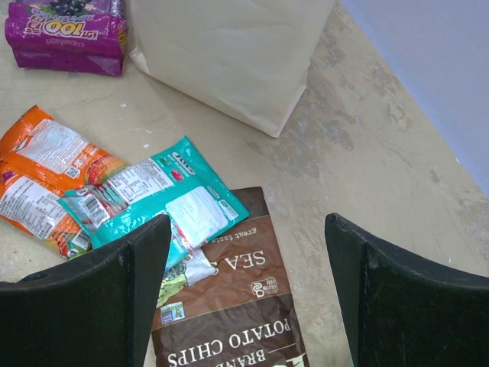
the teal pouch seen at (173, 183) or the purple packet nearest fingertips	The teal pouch.
